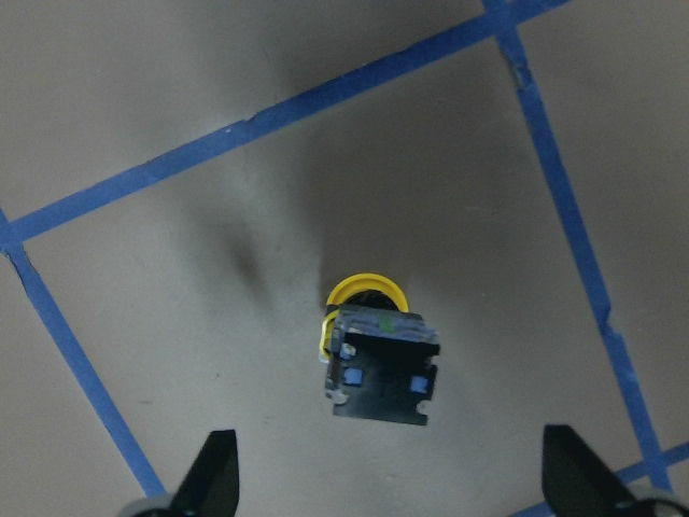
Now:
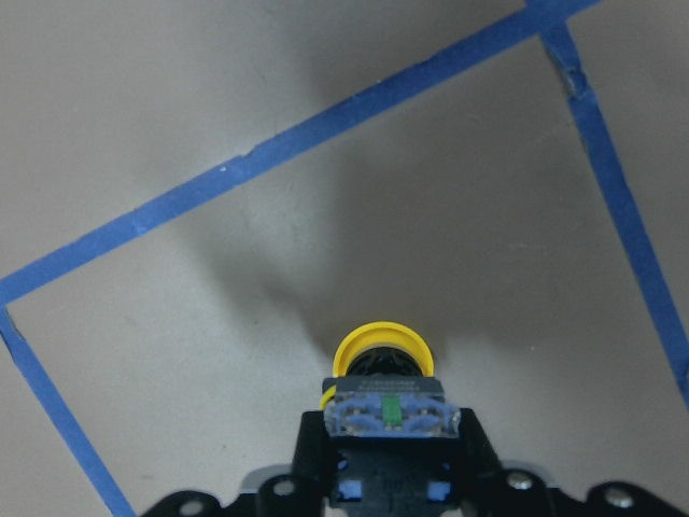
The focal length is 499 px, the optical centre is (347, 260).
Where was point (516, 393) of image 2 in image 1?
[466, 333]
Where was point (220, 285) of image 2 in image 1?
[220, 232]
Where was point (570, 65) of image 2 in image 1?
[518, 62]
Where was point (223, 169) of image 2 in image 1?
[228, 131]
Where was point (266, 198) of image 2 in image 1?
[265, 158]
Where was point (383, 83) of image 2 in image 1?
[369, 66]
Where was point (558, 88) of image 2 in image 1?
[509, 80]
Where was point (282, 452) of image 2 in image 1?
[269, 381]
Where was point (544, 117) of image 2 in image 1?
[497, 103]
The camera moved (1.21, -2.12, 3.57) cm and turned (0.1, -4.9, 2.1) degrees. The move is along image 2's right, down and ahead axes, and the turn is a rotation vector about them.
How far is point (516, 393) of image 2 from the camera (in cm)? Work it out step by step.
Same point in image 1: (466, 333)
Lens distortion: small
Without the rotation = (466, 333) rotated by (-0.1, 4.9, -2.1) degrees = (515, 330)
Parallax in y = 330 - 393 = -63 px
Pixels from centre = 330 - 260 = 70 px
Depth = (focal length · move down - pixels from centre · move ahead) / parallax = (499 · (-2.12) - 70 · 3.57) / (-63) = (-1057.88 - 249.9) / (-63) = -1307.78 / (-63) = 20.8 cm
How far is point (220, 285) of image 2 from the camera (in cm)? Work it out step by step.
Same point in image 1: (220, 232)
Lens distortion: small
Without the rotation = (220, 232) rotated by (-0.1, 4.9, -2.1) degrees = (264, 237)
Parallax in y = 237 - 285 = -48 px
Pixels from centre = 237 - 260 = -23 px
Depth = (focal length · move down - pixels from centre · move ahead) / parallax = (499 · (-2.12) - (-23) · 3.57) / (-48) = (-1057.88 - (-82.11)) / (-48) = -975.77 / (-48) = 20.3 cm
